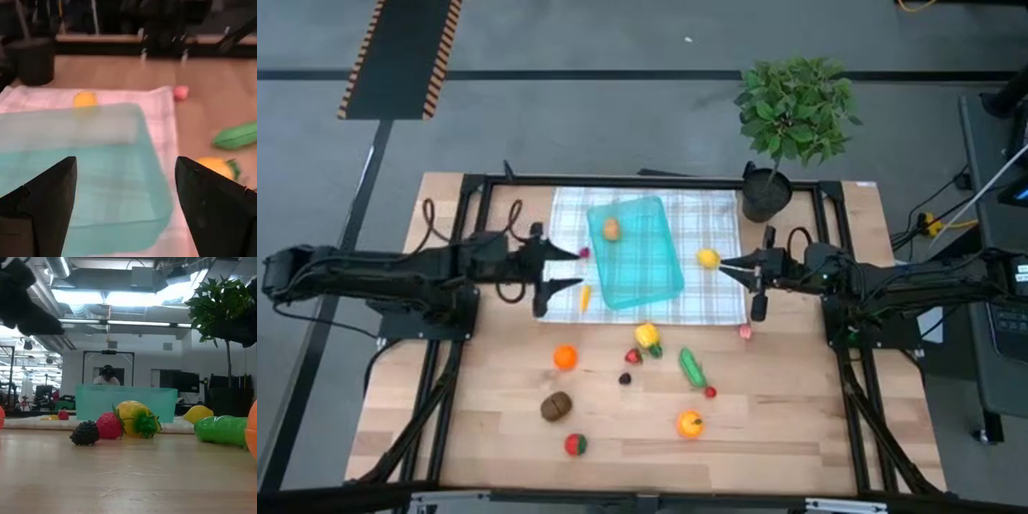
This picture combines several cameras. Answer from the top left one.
| TCP delta to the tupperware at (96, 183) | Left: 2.3 cm, down: 12.4 cm and forward: 17.7 cm. |
